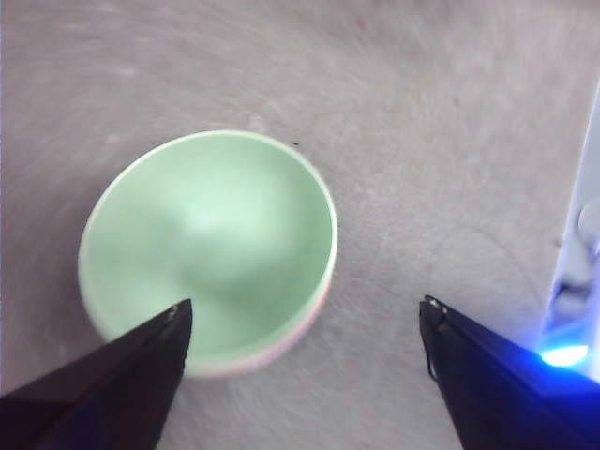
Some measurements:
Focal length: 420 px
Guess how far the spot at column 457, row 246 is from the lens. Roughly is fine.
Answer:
The range from the camera to the spot at column 457, row 246 is 38 centimetres.
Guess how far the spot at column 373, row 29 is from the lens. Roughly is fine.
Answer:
The range from the camera to the spot at column 373, row 29 is 46 centimetres.
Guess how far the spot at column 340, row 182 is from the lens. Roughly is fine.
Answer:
The range from the camera to the spot at column 340, row 182 is 39 centimetres.
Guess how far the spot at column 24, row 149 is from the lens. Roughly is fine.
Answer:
The range from the camera to the spot at column 24, row 149 is 41 centimetres.
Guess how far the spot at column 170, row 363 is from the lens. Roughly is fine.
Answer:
The range from the camera to the spot at column 170, row 363 is 9 centimetres.
